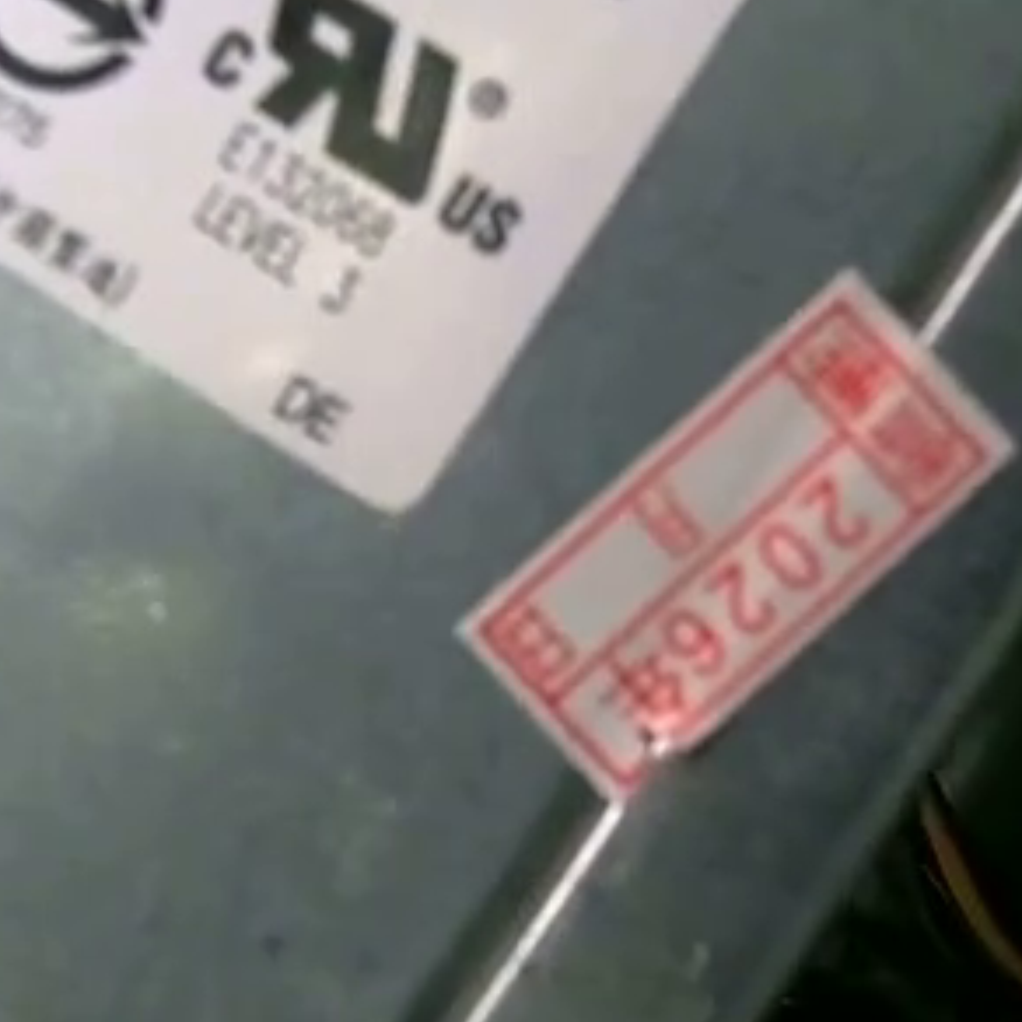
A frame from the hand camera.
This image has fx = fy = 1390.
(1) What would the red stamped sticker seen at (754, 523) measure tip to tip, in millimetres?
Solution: 15
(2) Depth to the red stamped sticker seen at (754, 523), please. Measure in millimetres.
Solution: 39
